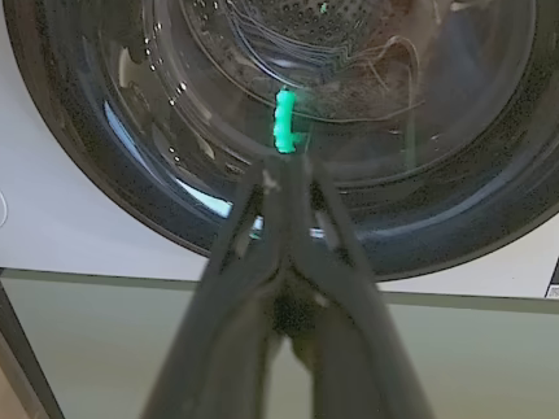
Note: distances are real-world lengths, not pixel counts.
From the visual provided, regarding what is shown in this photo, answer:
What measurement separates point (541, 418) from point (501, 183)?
0.436m

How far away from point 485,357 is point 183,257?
361 millimetres

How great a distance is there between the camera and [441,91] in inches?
19.82

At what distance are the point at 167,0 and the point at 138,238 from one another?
10.51 inches

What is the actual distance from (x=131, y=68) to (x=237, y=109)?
96mm

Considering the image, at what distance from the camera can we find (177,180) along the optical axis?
0.550 metres

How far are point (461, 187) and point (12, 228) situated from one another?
0.450 meters

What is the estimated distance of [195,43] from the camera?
499 mm

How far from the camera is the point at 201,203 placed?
22.12 inches

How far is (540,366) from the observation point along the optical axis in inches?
29.45

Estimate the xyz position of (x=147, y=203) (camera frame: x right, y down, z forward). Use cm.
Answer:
(-11.3, -0.7, 56.0)

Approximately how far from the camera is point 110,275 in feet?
2.330

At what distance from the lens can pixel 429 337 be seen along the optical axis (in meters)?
0.738

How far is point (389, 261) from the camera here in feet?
1.916

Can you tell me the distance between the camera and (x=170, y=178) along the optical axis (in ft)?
1.799

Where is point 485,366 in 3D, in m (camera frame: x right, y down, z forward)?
(0.236, 0.177, 0.764)

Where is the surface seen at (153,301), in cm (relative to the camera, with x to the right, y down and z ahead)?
(-14.1, 10.1, 75.3)
